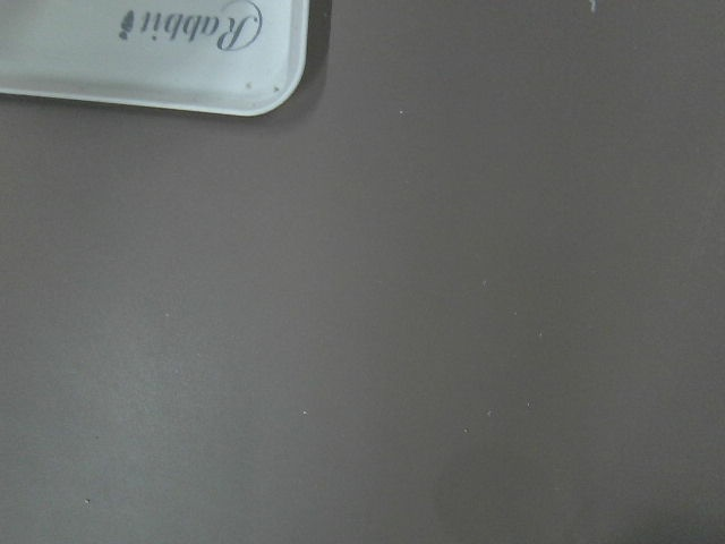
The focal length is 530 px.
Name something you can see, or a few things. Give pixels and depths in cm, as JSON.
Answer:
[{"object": "white tray", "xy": [148, 51], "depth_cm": 30.6}]

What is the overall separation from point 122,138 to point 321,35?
139mm

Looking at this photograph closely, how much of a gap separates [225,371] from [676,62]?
1.053 feet

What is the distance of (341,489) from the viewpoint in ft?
1.215

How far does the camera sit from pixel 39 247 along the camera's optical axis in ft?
1.171

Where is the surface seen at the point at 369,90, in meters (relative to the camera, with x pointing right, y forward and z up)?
(0.004, 0.296, 0.104)

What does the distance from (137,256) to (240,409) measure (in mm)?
125

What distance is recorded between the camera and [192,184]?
1.075ft

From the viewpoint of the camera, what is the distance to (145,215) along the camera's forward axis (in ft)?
1.110

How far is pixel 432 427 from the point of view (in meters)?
0.346

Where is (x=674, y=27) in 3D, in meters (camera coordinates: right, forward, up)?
(0.157, 0.264, 0.125)

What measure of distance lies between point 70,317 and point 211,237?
12.5cm

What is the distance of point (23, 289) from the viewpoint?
14.50 inches

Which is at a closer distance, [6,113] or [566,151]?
[566,151]

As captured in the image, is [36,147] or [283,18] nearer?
[283,18]

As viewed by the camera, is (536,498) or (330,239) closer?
(330,239)

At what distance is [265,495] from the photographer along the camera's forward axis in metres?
0.382

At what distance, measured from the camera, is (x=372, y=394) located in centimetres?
34.7
